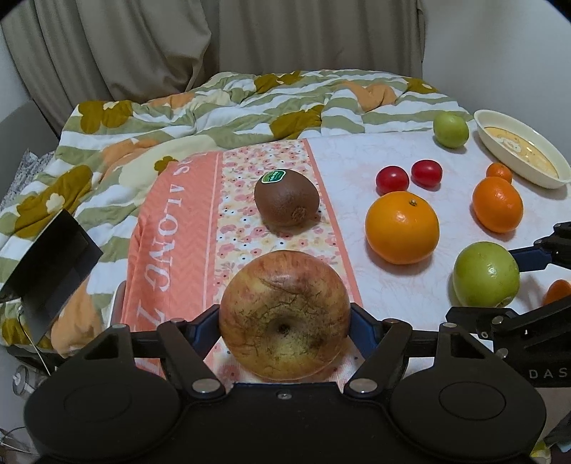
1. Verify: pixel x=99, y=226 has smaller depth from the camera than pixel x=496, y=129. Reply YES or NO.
NO
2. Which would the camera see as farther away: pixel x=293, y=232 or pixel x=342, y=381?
pixel x=293, y=232
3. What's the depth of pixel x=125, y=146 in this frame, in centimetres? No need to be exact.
69 cm
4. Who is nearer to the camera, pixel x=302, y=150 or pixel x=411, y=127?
pixel x=302, y=150
